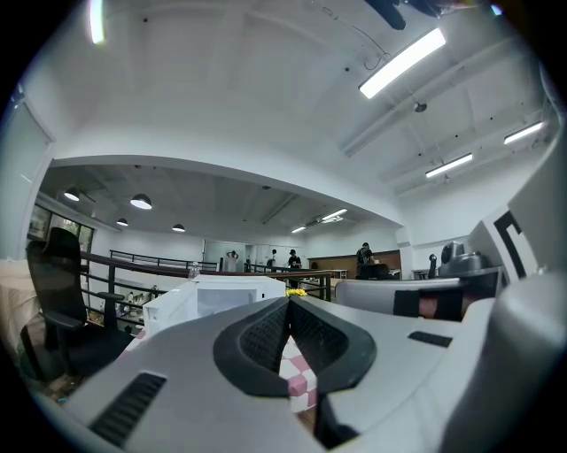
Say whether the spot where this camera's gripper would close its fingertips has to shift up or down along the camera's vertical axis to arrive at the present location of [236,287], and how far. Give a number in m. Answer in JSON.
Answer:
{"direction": "down", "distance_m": 0.225}

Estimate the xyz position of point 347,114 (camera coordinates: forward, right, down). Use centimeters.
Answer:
(189.3, 115.9, -210.8)

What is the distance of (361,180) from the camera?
269.3 centimetres

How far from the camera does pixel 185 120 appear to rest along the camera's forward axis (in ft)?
4.224

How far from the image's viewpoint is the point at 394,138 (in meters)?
2.072

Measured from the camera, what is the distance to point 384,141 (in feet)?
7.263

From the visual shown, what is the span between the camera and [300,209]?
17.843 ft

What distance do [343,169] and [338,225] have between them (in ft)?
12.402

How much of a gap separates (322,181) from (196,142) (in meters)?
1.880

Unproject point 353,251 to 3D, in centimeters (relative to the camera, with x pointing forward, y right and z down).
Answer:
(509.3, 282.7, 96.1)

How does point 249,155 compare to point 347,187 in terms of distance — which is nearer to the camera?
point 249,155

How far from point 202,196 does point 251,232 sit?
2.687 metres

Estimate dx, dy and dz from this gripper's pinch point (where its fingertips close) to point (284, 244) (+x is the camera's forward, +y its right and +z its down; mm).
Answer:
(6245, -12, 730)

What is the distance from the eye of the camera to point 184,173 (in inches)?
120.38

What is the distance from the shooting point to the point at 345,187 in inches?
91.14

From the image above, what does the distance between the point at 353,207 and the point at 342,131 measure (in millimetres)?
1595

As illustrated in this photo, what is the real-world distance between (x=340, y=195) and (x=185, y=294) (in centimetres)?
236.7

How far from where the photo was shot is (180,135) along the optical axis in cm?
122.6

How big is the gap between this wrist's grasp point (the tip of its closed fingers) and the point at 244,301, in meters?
0.832

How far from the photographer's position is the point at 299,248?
6.502m

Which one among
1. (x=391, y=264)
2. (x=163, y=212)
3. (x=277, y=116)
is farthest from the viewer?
(x=163, y=212)

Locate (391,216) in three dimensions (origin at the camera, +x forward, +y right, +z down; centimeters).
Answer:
(305.3, 286.3, -32.6)

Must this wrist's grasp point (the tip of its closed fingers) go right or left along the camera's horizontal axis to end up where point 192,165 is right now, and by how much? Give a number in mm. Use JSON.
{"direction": "left", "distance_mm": 1090}

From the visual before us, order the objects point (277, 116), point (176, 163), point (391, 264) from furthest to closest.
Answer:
point (391, 264), point (277, 116), point (176, 163)

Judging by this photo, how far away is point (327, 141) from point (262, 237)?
16.289ft

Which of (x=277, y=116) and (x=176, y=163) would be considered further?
(x=277, y=116)

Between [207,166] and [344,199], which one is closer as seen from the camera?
[207,166]
